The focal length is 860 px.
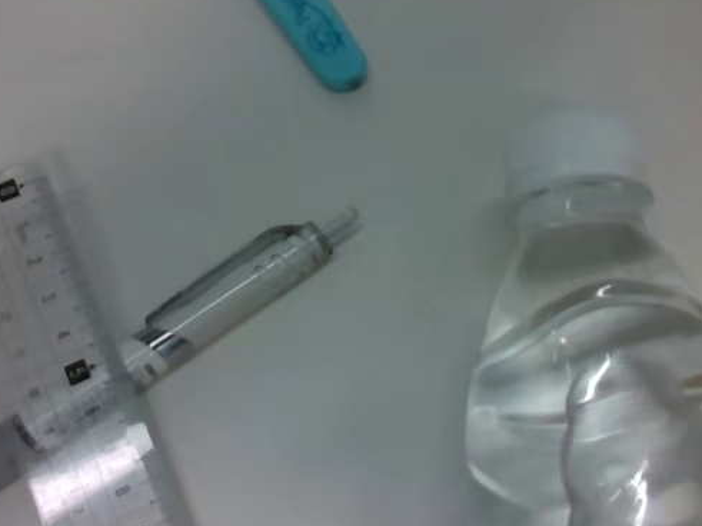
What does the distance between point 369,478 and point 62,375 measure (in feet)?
0.254

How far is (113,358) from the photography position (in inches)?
8.52

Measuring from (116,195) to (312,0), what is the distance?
78mm

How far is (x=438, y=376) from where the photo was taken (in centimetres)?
21.7

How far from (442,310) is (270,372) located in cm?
4.6

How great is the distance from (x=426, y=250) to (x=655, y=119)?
0.075 metres

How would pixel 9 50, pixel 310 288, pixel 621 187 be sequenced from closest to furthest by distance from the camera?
1. pixel 621 187
2. pixel 310 288
3. pixel 9 50

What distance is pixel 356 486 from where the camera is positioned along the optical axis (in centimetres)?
20.9

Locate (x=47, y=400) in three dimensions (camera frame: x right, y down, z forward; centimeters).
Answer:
(-7.1, 3.3, 21.2)

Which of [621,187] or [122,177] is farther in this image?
[122,177]

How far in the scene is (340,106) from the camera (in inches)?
9.60

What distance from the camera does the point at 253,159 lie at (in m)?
0.240

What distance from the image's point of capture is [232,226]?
23.3 centimetres

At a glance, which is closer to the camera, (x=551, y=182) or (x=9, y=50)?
(x=551, y=182)

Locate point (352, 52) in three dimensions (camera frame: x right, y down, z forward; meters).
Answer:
(0.000, -0.060, 0.243)

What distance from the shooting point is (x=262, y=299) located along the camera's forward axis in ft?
0.729

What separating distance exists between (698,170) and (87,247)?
0.165 m

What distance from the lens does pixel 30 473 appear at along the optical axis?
209mm

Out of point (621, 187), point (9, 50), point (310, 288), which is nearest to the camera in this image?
point (621, 187)

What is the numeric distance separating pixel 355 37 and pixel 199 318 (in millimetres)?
94

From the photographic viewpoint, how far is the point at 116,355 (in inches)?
8.58

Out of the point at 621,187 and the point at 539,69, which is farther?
the point at 539,69

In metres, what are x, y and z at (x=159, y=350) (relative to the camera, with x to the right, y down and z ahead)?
(-0.047, 0.021, 0.216)
